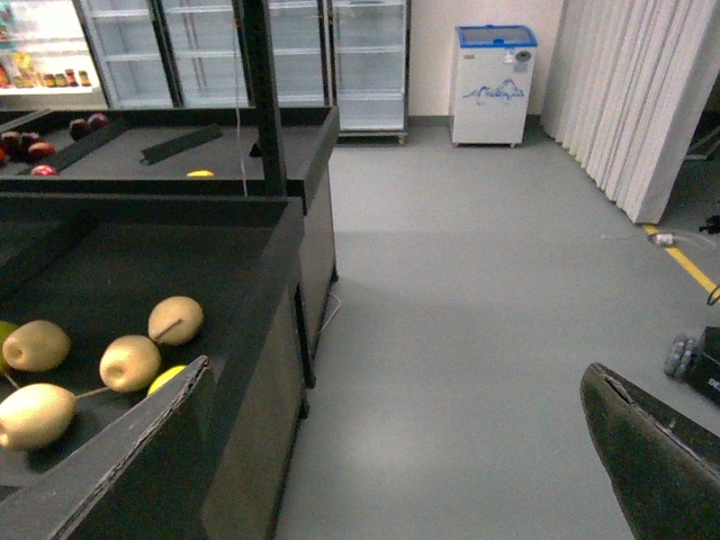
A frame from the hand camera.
The depth of the spot at pixel <138, 410> is 8.0 cm.
The actual distance between the spot at pixel <268, 105> and the spot at pixel <680, 466> is close to 99.0 cm.
distance from the spot at pixel <74, 500> to the spot at pixel <635, 426> is roughly 9.3 cm
Between the spot at pixel <268, 105> and the spot at pixel <673, 498>, the more distant from the lens is the spot at pixel <268, 105>.
The depth of the spot at pixel <635, 426> is 8.3 cm.
The estimated depth of the spot at pixel <680, 466> from the camera is 7.3 cm.
